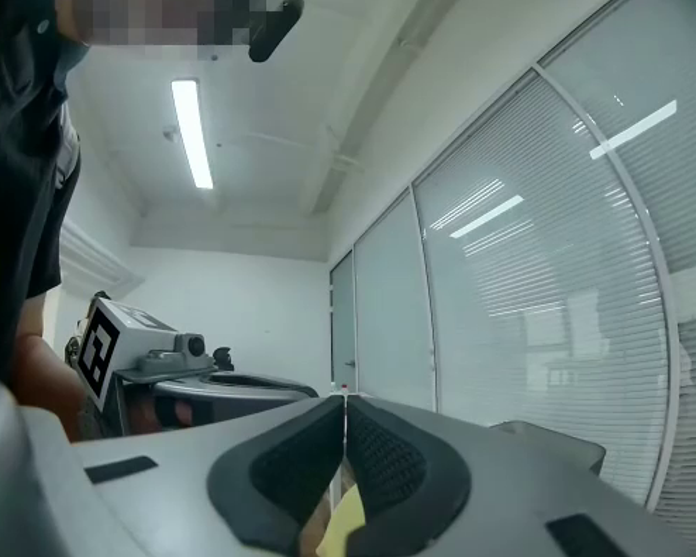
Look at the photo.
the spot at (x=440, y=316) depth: 1.18 m
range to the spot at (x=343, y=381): 2.41 m
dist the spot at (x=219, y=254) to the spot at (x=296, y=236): 1.20 m
